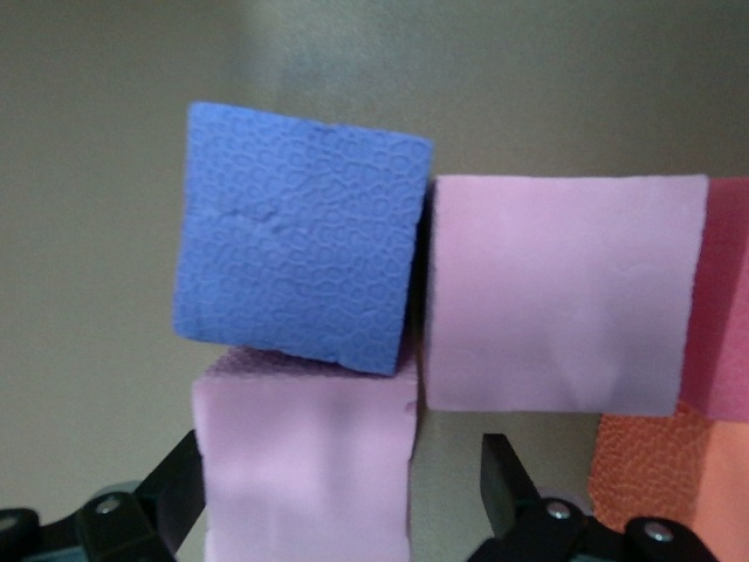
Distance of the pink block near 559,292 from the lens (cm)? 10.8
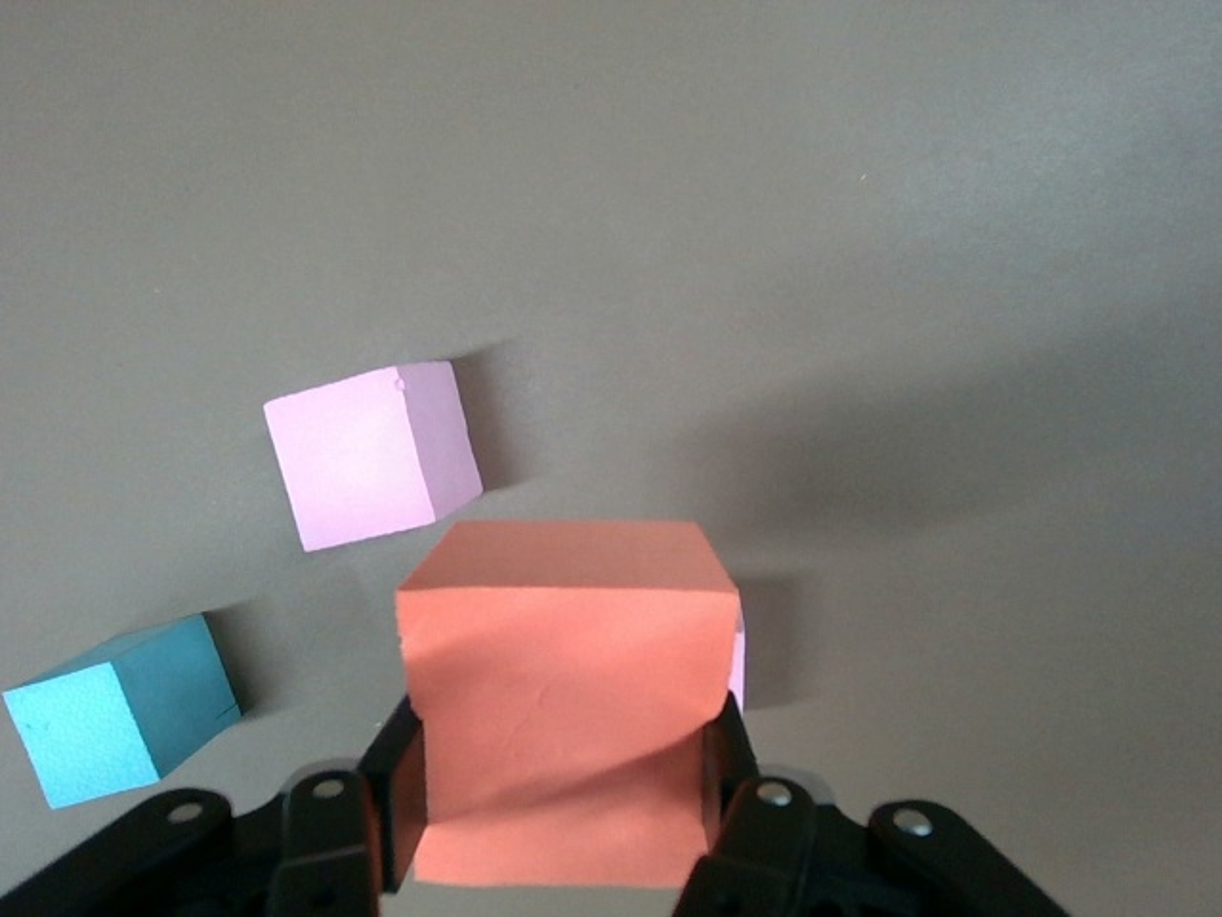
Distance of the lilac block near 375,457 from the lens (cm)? 29.2
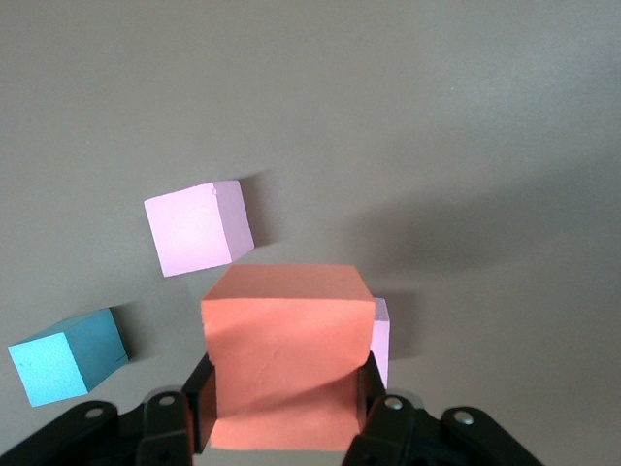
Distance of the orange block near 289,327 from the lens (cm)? 13.4
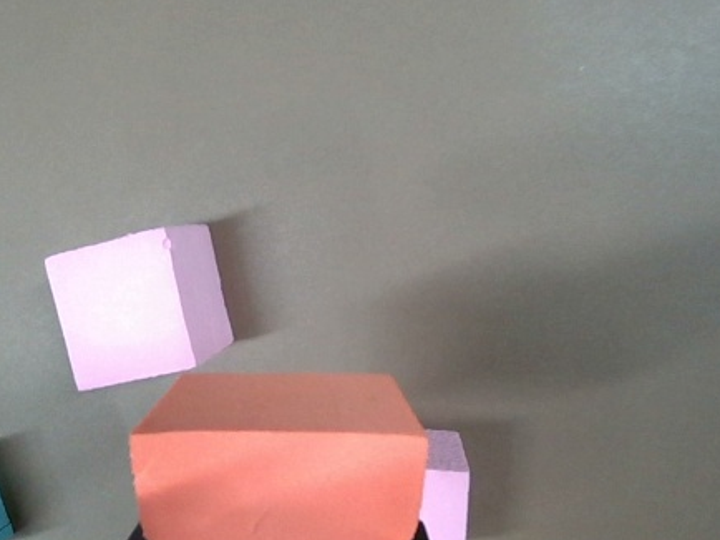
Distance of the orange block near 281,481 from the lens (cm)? 13.3
